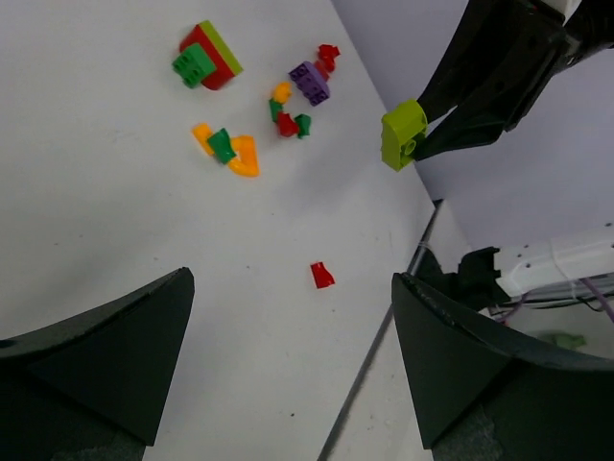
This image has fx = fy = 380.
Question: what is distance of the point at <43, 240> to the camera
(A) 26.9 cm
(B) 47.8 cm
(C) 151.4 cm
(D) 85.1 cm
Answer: A

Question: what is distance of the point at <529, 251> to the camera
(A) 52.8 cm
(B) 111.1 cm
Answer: A

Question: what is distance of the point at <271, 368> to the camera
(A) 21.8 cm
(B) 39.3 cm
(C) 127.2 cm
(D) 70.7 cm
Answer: B

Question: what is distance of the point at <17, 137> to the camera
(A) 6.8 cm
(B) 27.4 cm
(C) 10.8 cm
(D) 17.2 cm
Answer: B

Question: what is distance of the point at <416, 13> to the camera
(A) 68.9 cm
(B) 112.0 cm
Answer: A

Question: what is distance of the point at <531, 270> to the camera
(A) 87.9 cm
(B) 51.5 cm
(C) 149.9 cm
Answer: B

